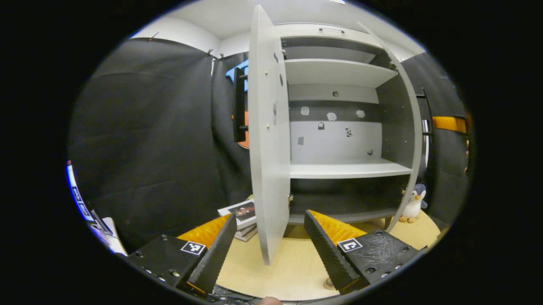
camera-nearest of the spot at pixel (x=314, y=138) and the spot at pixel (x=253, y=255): The spot at pixel (x=253, y=255)
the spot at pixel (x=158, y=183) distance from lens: 22.6 inches
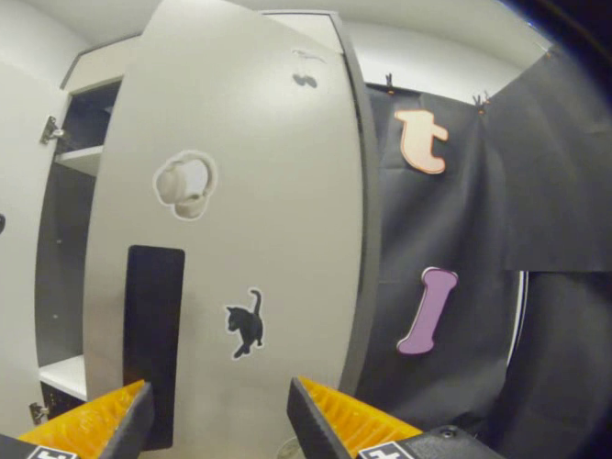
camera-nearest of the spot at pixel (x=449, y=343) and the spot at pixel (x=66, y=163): The spot at pixel (x=66, y=163)
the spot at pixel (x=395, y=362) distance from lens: 30.4 inches
